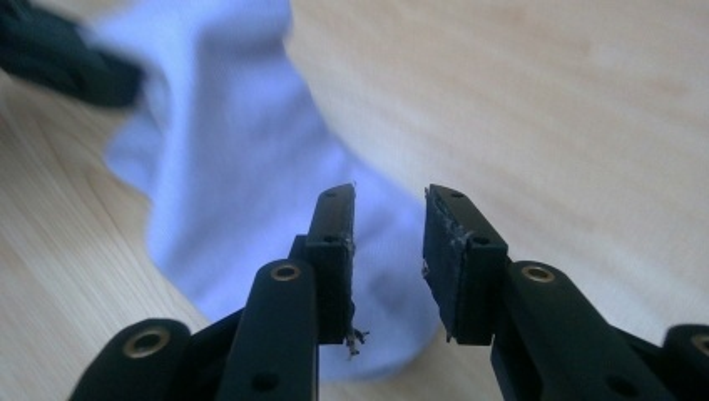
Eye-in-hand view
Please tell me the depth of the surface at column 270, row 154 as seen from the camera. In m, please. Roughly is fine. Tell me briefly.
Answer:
The camera sees the surface at column 270, row 154 at a depth of 0.16 meters.
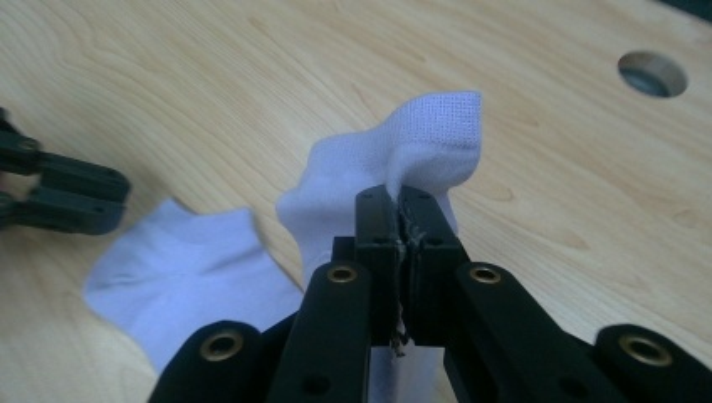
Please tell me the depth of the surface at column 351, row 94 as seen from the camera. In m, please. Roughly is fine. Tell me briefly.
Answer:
The camera sees the surface at column 351, row 94 at a depth of 0.27 meters.
